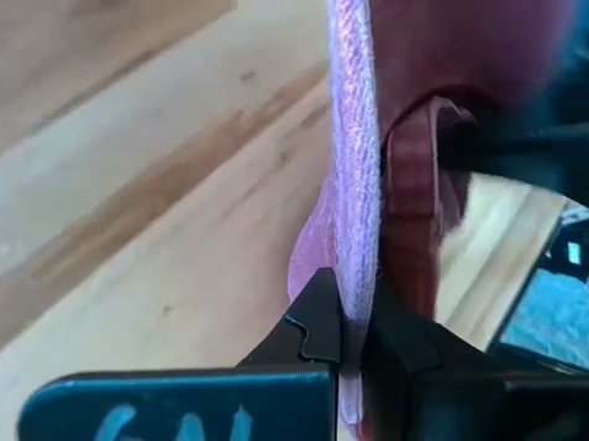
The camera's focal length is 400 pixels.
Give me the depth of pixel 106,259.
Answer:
13.5 cm
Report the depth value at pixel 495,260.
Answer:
34.4 cm
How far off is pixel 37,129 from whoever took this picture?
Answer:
11.6 cm
